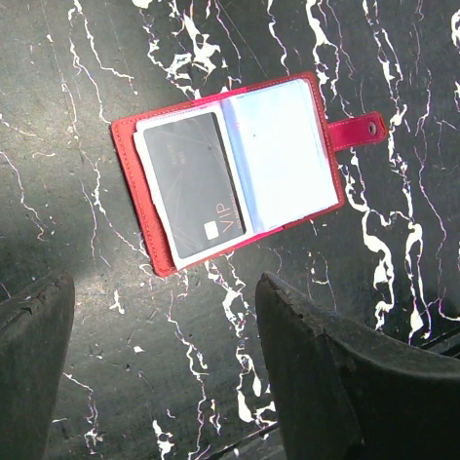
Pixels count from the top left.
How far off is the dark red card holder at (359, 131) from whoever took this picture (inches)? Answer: 12.0 in
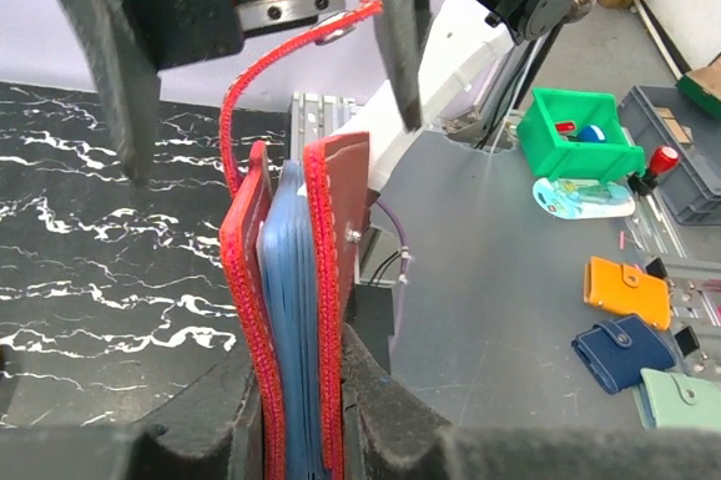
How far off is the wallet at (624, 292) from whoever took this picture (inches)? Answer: 27.5 in
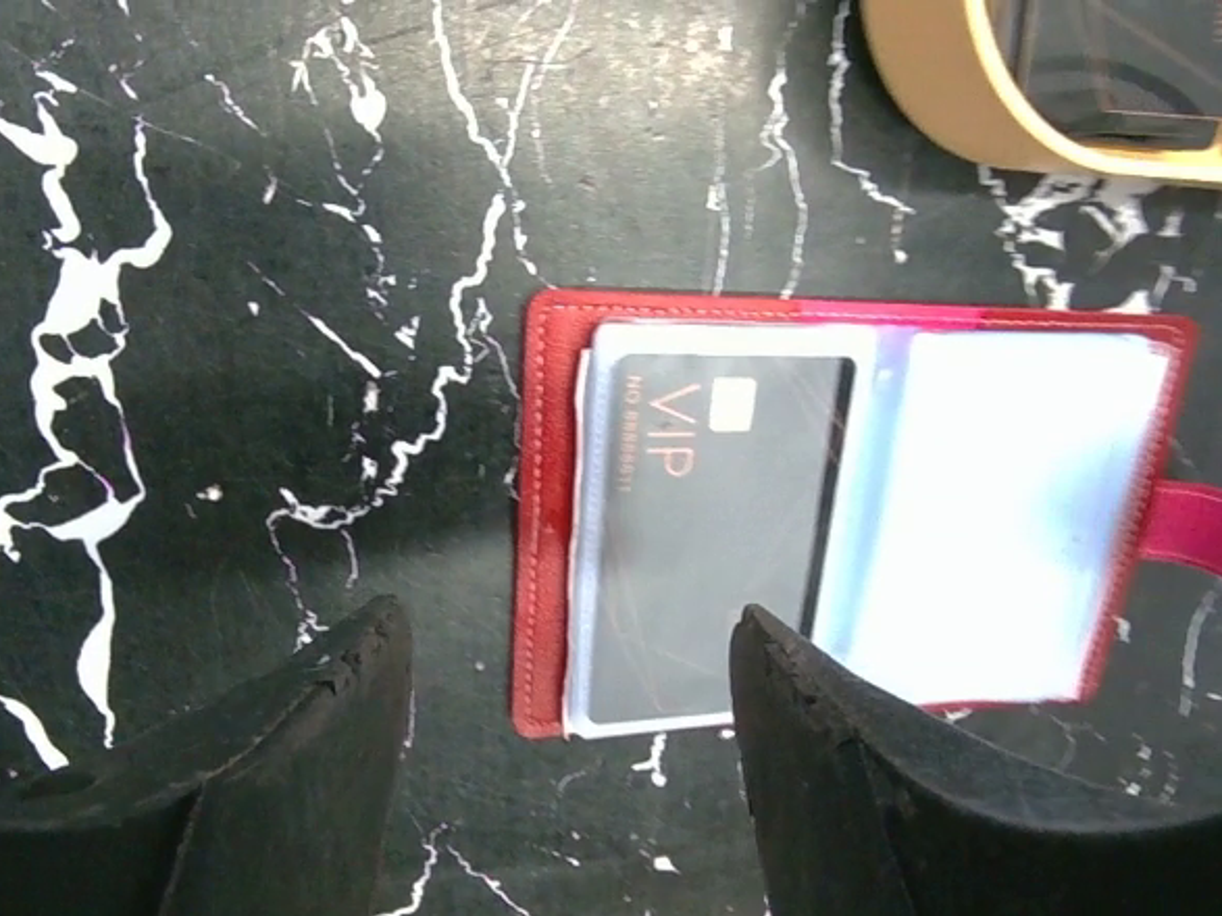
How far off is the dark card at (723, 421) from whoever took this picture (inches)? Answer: 7.5 in
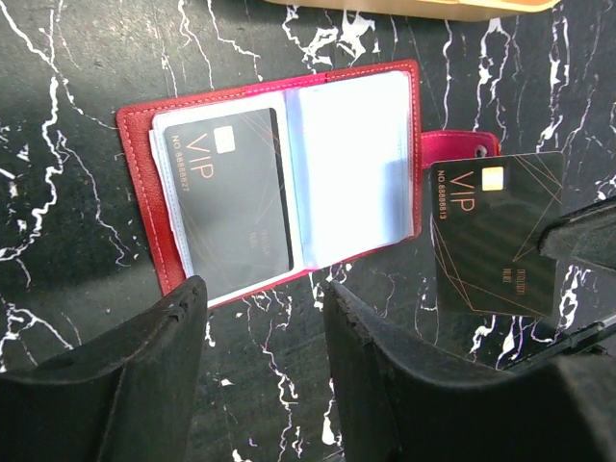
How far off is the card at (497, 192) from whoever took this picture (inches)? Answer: 7.4 in
